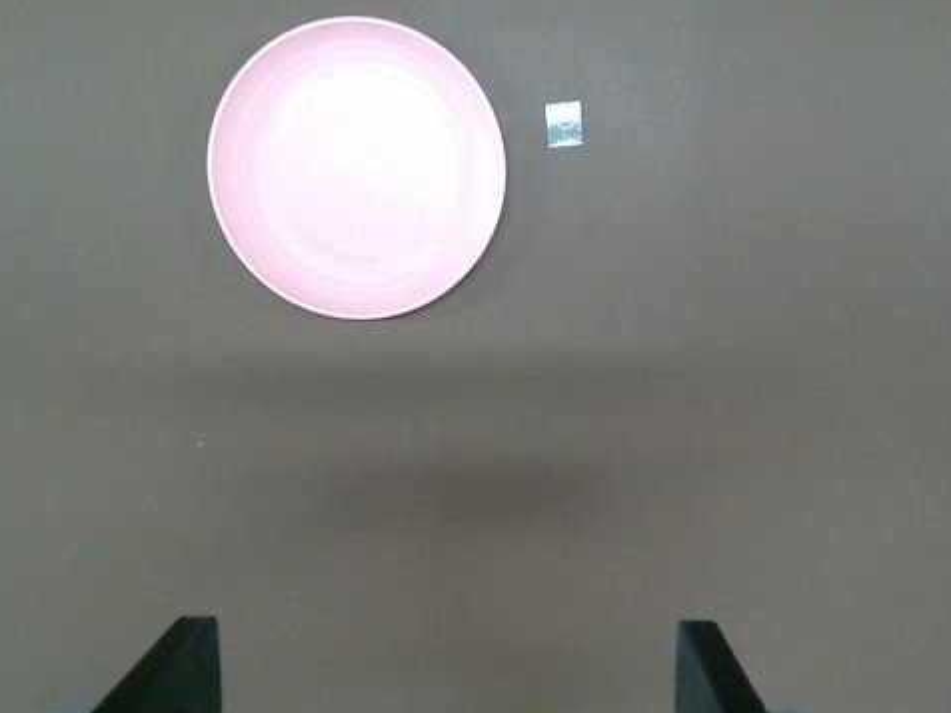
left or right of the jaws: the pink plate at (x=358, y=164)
The answer is left.
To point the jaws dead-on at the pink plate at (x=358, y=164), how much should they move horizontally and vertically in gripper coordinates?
The gripper should go 3.5 in left and 6.0 in up.
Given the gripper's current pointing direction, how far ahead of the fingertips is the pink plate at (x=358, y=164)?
I'd say 15.2 in.
